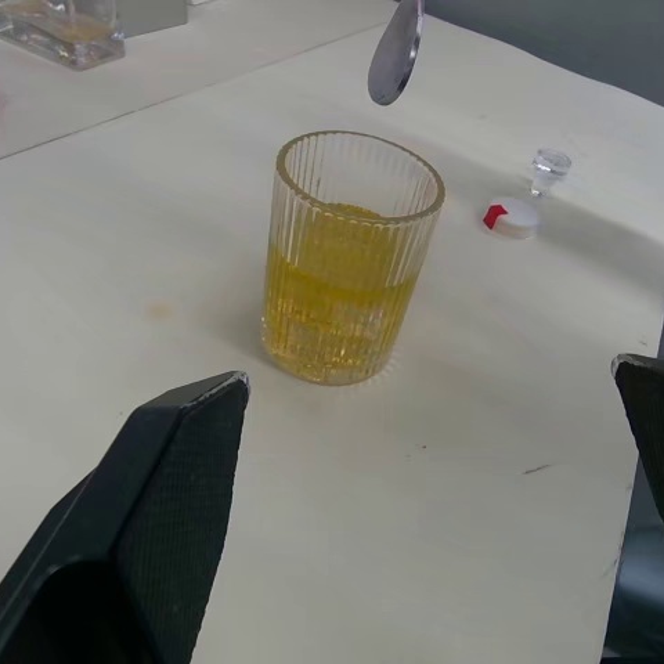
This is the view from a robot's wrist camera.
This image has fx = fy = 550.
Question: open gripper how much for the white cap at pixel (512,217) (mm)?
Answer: approximately 37 mm

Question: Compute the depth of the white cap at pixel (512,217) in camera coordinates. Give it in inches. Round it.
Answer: approximately 15 in

